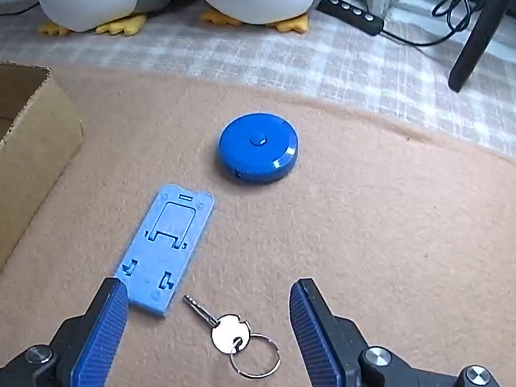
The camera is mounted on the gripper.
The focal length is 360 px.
### I need the width of the round blue disc. Roughly is fine.
The true width of the round blue disc is 5 centimetres.

### Work out how far the key at (x=229, y=333) is from the camera's viewpoint. Roughly is fine.
In camera coordinates, the key at (x=229, y=333) has a depth of 17 centimetres.

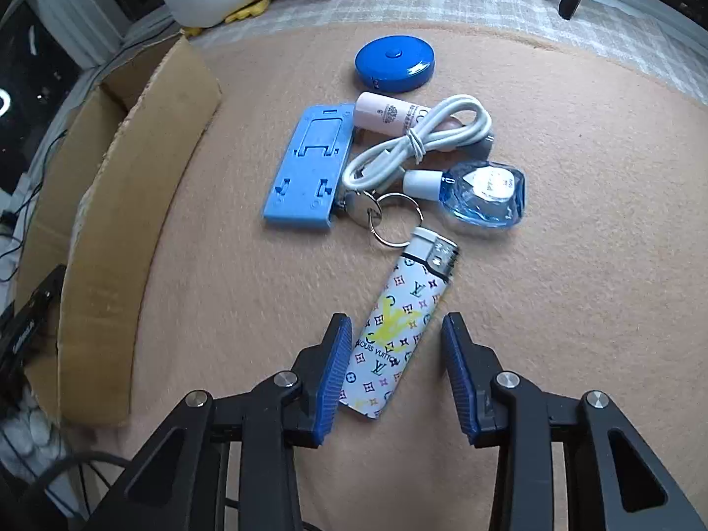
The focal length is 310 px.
### I need the width of the patterned lighter. Roughly is fine.
The true width of the patterned lighter is 2 centimetres.

### Work out how far the patterned lighter is from the camera's viewpoint. Roughly is fine.
In camera coordinates, the patterned lighter has a depth of 12 centimetres.

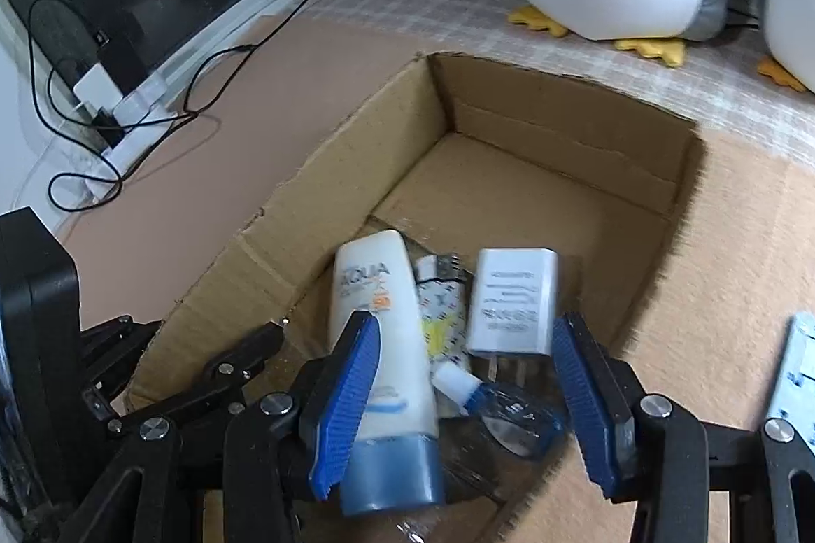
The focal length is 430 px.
### I need the width of the white power adapter at (x=511, y=316). Roughly is fine.
The true width of the white power adapter at (x=511, y=316) is 4 centimetres.

### Work out how far the cardboard box is from the camera's viewpoint. Roughly is fine.
In camera coordinates, the cardboard box has a depth of 26 centimetres.

